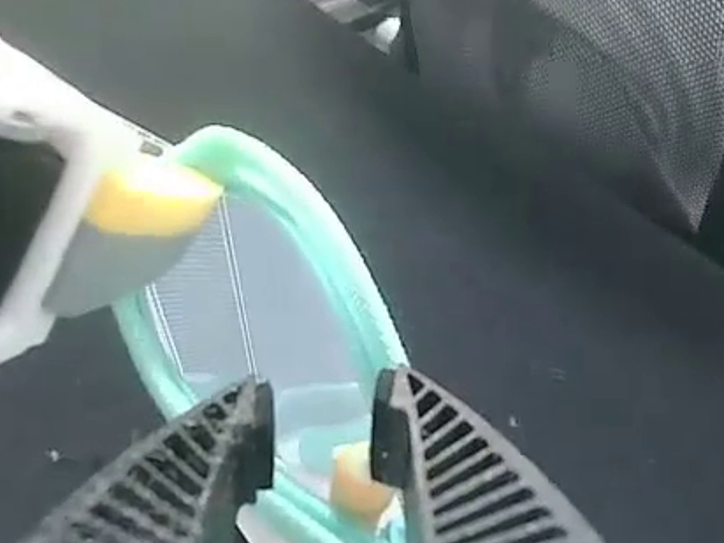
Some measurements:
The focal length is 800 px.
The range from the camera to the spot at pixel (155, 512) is 0.097 m.
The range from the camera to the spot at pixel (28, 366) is 0.374 m.
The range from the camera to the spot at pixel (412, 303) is 0.428 m.
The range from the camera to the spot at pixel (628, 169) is 0.610 m.
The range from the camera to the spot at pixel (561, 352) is 0.417 m.
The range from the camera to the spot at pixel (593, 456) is 0.378 m.
